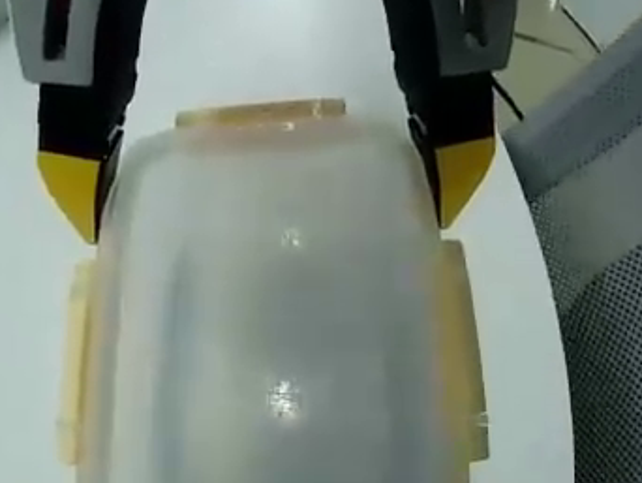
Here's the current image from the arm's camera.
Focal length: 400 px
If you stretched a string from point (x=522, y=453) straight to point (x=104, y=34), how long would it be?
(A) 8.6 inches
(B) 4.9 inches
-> A
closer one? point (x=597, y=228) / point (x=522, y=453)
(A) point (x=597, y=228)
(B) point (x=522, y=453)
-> B
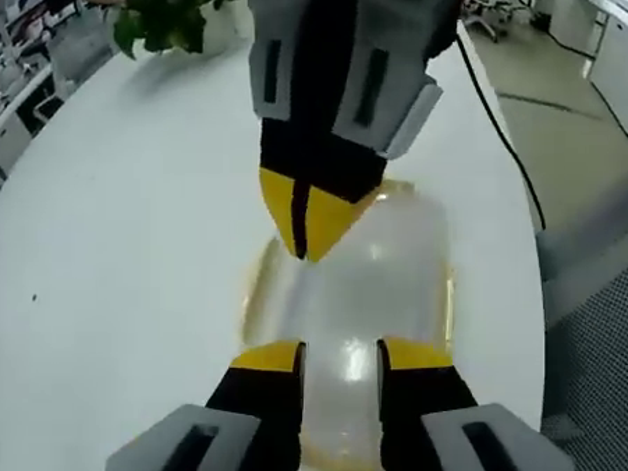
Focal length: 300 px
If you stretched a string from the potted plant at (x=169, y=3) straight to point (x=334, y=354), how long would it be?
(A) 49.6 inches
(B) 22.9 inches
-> B
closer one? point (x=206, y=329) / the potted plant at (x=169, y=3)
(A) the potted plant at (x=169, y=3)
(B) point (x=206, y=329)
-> B
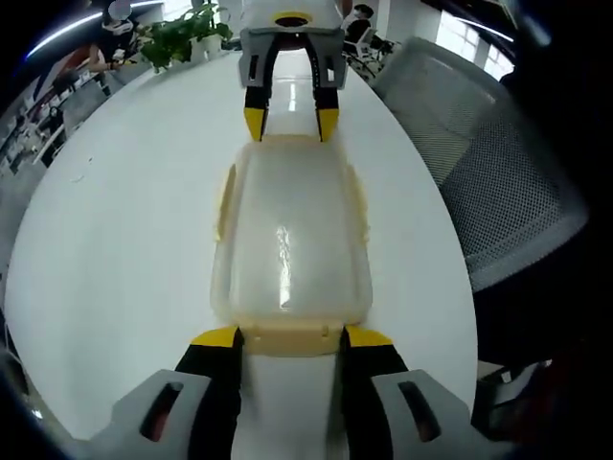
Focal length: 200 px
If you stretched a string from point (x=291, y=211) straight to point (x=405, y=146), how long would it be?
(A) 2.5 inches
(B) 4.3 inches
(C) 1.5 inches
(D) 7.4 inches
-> D
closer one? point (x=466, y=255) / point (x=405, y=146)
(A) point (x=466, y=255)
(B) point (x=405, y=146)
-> A
